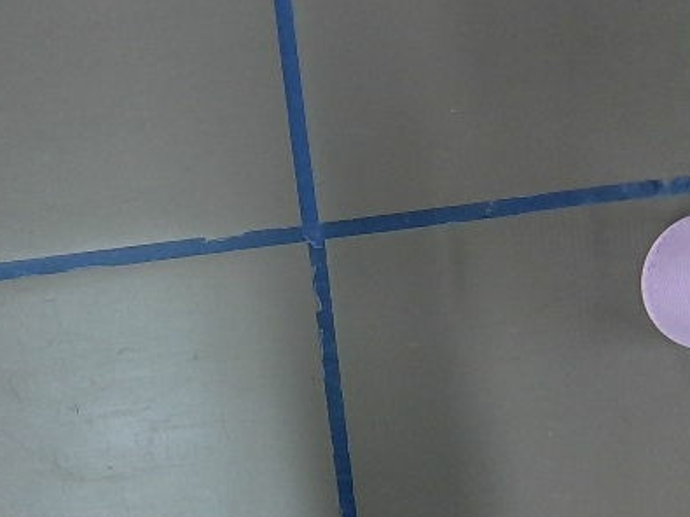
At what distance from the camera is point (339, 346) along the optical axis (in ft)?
1.582

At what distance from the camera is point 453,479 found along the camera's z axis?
49.3cm

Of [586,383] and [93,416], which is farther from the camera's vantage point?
[586,383]

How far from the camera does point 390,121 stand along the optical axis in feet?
1.575

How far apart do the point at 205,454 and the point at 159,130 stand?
0.634ft

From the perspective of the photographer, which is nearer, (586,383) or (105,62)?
(105,62)

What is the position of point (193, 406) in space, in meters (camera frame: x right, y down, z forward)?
(-0.090, 0.088, 0.474)

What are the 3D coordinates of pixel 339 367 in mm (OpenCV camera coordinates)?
(-3, 65, 483)

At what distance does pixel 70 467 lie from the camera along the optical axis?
467mm

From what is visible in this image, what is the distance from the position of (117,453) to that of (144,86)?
0.215 metres

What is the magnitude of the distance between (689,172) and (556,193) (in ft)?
0.264

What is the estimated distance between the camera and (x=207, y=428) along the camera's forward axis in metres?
0.475

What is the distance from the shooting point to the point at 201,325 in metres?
0.472

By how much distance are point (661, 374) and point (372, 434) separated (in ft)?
0.588

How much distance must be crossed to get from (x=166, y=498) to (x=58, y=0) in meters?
0.295

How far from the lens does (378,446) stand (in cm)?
48.7

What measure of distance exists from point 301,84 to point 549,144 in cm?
15.0

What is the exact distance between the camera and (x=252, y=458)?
479mm

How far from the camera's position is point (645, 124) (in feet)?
1.631

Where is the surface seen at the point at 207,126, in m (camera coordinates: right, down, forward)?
(-0.080, -0.076, 0.468)

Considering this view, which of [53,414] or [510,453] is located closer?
[53,414]
